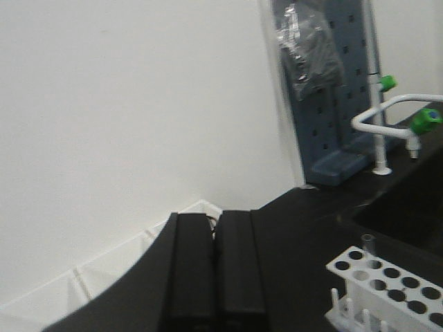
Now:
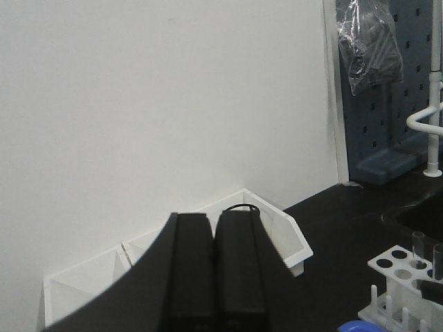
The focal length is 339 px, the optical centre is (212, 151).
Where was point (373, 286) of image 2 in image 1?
[333, 290]
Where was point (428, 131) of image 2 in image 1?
[372, 131]
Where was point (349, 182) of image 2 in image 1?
[305, 185]
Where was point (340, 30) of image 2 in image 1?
[279, 37]
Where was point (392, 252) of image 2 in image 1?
[349, 254]
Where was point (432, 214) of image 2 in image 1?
[384, 210]
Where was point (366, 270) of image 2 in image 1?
[325, 273]
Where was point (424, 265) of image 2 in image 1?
[380, 264]
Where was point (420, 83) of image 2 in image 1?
[361, 85]
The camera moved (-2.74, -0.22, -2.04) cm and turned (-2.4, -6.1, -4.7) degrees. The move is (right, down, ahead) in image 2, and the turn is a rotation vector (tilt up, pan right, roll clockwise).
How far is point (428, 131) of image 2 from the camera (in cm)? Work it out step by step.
In image 1: (372, 131)
Lens distortion: small
Without the rotation = (372, 131) rotated by (2.4, 6.1, 4.7) degrees = (421, 131)
Shift in x = 421 - 428 = -7 px, too small to triangulate
Estimated depth ≈ 77.4 cm
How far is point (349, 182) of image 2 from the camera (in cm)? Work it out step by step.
In image 1: (305, 185)
Lens distortion: small
Without the rotation = (305, 185) rotated by (2.4, 6.1, 4.7) degrees = (342, 181)
Shift in x = 342 - 349 = -7 px, too small to triangulate
Estimated depth ≈ 97.8 cm
